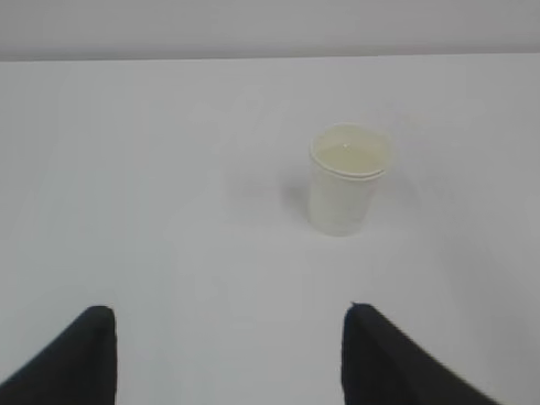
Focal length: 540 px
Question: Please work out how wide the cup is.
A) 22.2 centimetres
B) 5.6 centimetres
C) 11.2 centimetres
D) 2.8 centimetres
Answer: B

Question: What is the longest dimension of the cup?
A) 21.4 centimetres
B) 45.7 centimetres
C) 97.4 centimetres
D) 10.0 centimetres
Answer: D

